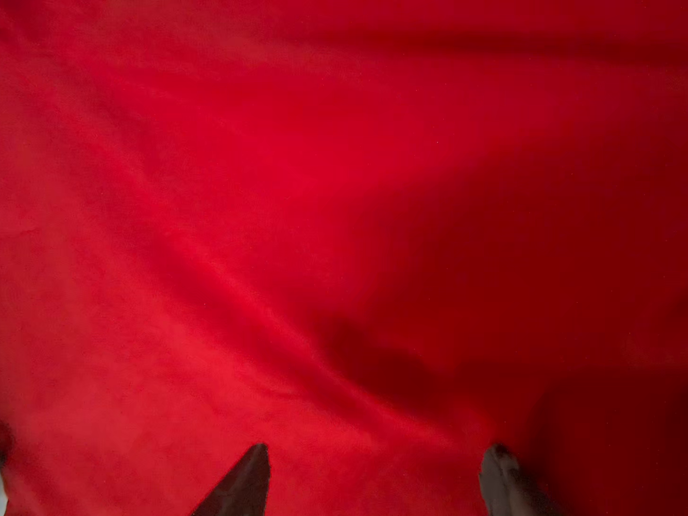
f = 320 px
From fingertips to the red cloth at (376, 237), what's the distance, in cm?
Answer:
Roughly 6.4cm.
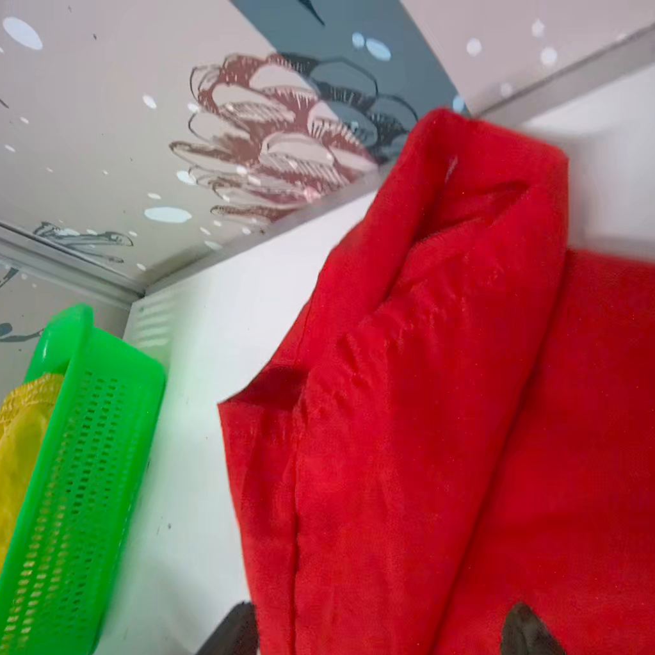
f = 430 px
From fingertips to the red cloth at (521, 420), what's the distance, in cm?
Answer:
Roughly 11.3cm.
